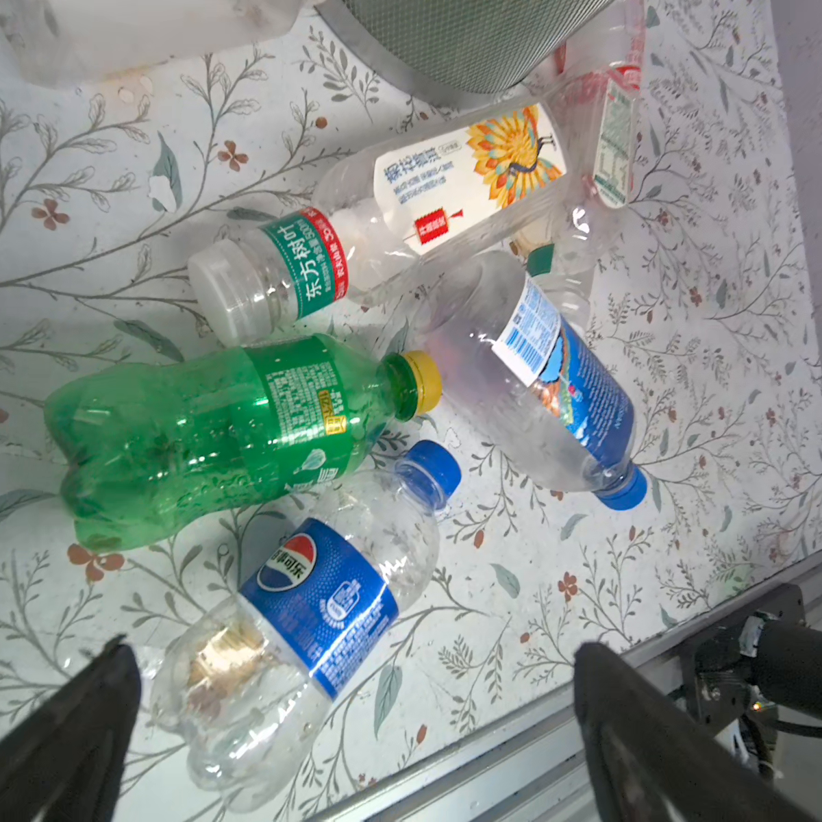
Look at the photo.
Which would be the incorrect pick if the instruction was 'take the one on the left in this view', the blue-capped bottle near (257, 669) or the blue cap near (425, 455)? The blue cap
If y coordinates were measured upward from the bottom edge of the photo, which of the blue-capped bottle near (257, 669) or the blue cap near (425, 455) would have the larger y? The blue cap
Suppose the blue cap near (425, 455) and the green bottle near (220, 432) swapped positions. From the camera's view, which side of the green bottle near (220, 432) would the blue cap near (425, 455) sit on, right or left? Left
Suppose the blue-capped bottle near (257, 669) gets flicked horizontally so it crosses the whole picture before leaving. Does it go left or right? Right
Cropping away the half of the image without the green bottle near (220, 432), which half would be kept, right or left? Left
